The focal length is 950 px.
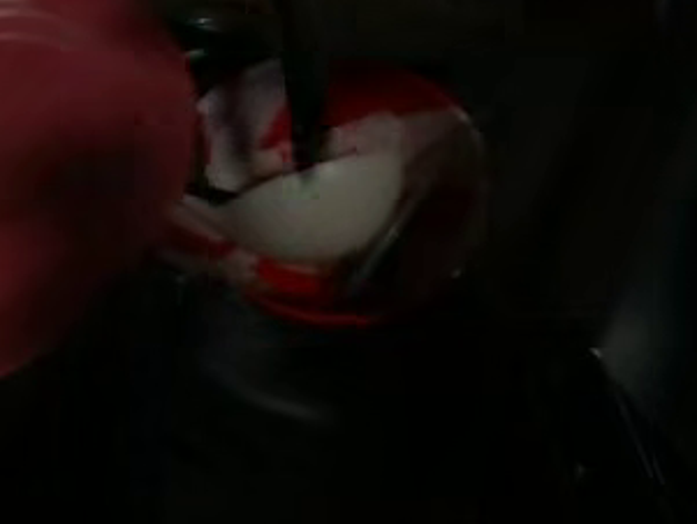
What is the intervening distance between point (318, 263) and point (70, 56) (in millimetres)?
151

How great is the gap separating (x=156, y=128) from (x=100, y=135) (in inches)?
1.08

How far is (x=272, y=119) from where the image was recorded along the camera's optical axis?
36.1 centimetres

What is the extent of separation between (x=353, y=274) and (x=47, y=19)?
184mm

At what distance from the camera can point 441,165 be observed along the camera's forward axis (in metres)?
0.34

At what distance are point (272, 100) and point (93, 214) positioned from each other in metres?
0.08

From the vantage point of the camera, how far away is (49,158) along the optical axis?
15.08 inches

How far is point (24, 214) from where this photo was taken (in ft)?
1.22

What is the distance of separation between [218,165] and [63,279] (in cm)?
7.5

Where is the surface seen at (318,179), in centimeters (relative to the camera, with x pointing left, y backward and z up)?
(1.1, -34.8, 3.1)

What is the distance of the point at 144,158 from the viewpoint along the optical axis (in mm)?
371

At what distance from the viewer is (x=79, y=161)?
381 millimetres

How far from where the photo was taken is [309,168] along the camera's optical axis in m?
0.35

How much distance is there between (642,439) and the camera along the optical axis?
8.4 centimetres

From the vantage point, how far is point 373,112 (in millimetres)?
348

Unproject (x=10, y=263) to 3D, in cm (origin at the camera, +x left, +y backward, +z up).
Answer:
(13.3, -36.0, -0.1)

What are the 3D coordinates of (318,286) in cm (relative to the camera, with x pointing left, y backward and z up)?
(1.1, -34.9, -0.8)
